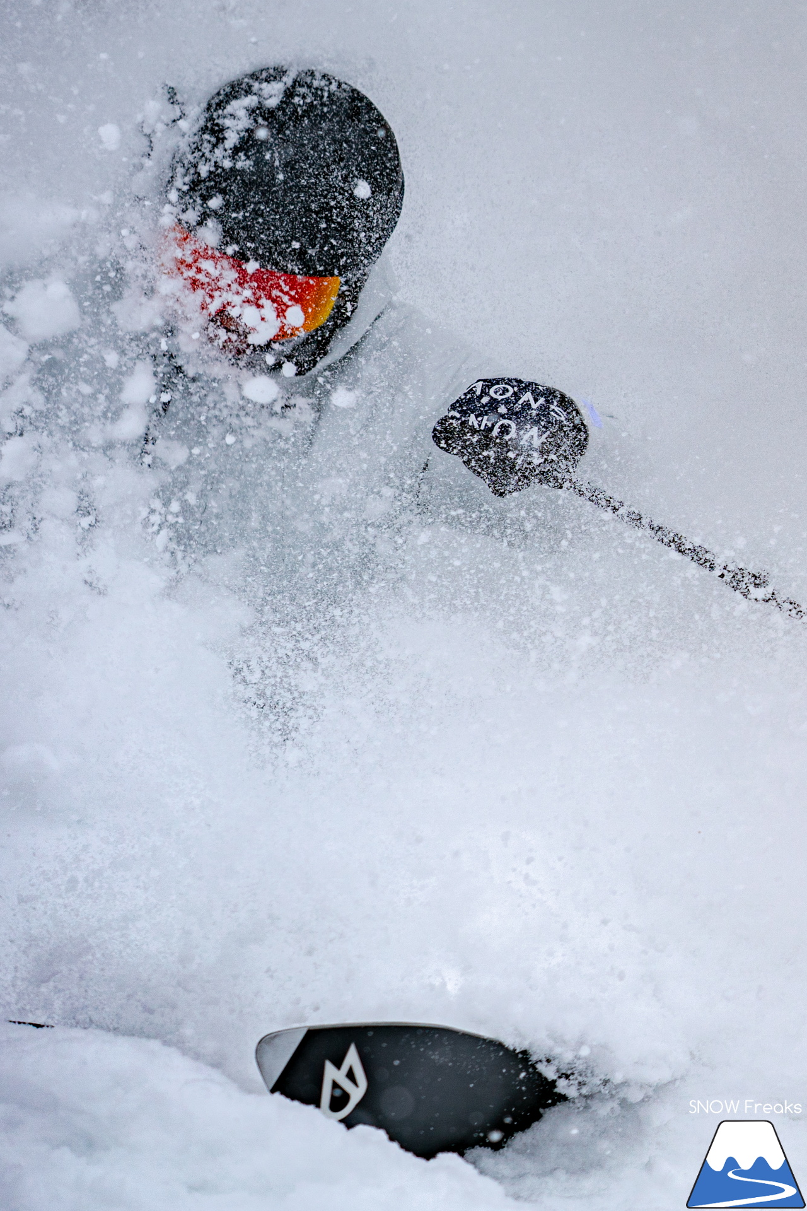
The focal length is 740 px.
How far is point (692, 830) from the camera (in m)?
0.734
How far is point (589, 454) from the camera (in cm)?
73.9
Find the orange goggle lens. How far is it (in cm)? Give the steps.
Pixel: (251, 291)
Endpoints: (167, 257), (325, 321)
Apparent span = √((325 - 167)² + (321 - 257)²) = 170 px
True span ≈ 16.0 cm
Depth = focal length · true span / apparent span = 740 · 16.0 / 170 = 69.6 cm
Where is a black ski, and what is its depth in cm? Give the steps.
Pixel: (410, 1083)
Endpoints: (255, 1056), (563, 1100)
Apparent span = √((563 - 255)² + (1100 - 1056)²) = 311 px
True span ≈ 29.0 cm
Depth = focal length · true span / apparent span = 740 · 29.0 / 311 = 69.0 cm
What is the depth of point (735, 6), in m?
0.747
